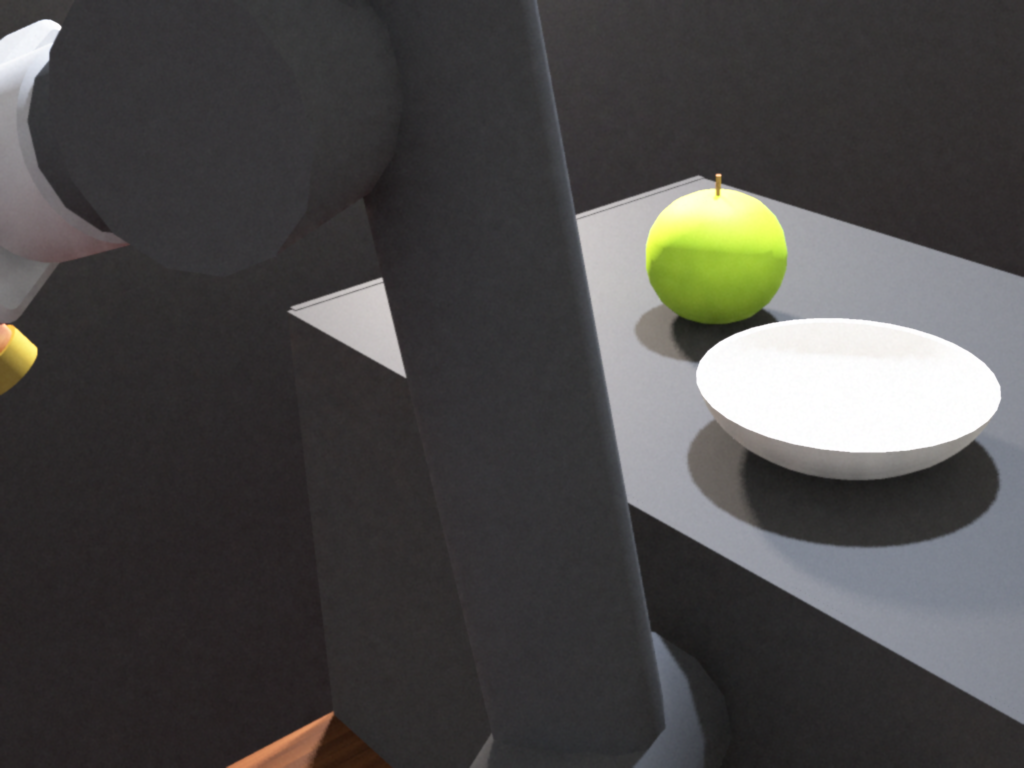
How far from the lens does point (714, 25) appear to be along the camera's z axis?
1.164 metres

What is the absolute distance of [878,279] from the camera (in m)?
0.747

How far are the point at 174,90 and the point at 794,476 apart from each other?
0.310 metres

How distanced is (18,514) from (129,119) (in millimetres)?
590

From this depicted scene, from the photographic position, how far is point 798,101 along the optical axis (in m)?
1.267

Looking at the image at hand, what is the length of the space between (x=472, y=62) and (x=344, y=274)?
0.624 metres

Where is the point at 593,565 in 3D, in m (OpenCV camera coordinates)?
(0.026, 0.059, 0.455)

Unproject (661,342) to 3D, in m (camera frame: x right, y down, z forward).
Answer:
(0.073, -0.020, 0.686)

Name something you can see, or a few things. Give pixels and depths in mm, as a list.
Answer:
- bowl [847,396]: 619 mm

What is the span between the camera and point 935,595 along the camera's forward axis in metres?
0.493

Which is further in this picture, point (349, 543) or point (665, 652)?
point (349, 543)

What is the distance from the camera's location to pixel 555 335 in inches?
16.76

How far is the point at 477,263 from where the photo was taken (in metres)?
0.410

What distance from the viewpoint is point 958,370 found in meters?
0.597

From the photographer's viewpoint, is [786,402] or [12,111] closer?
[12,111]

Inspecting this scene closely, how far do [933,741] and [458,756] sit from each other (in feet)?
1.092

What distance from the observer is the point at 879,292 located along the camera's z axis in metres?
0.732
